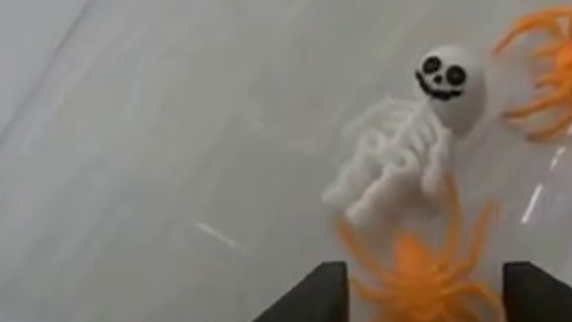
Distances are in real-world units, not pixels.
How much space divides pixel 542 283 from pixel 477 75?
0.128 ft

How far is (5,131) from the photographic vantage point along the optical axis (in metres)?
0.16

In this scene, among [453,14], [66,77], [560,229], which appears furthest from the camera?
[66,77]

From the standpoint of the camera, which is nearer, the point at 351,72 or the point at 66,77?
the point at 351,72

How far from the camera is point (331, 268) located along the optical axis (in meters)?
0.10

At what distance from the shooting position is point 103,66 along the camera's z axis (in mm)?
155

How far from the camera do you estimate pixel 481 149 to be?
11.9 centimetres

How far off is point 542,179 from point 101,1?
0.343ft

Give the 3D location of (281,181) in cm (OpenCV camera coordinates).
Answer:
(0.0, 0.4, 13.0)

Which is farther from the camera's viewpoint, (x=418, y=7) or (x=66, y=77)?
(x=66, y=77)

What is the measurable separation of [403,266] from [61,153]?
7.6cm

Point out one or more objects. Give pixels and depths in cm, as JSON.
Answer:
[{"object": "tiny white skeleton", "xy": [412, 133], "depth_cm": 11.3}, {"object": "small orange spider", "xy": [420, 286], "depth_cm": 11.2}]

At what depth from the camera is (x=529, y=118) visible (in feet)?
0.39

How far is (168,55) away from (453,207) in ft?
0.23

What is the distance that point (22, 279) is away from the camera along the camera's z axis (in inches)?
5.58

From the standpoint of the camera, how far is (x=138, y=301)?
131 millimetres

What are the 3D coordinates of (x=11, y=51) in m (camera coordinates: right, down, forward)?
(-0.061, -0.025, 0.166)

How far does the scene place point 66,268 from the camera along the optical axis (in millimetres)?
139
